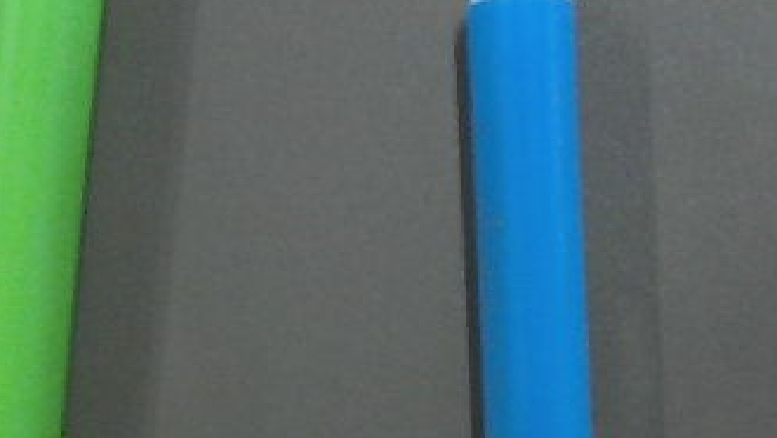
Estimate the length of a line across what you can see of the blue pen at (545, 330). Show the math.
Actual size ≈ 1.4 cm
Edges: (481, 333), (585, 329)
Size in pixels = √((585 − 481)² + (333 − 329)²) = 104 px
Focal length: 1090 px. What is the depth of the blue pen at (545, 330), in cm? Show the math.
Distance = focal length × actual size ÷ size in pixels = 1090 × 1.4 ÷ 104 = 14.7 cm
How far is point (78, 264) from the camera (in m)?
0.16
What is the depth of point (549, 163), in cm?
14.1
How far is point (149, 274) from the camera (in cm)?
15.9
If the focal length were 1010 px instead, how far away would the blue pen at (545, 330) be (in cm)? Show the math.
Distance = focal length × actual size ÷ size in pixels = 1010 × 1.4 ÷ 104 = 13.6 cm
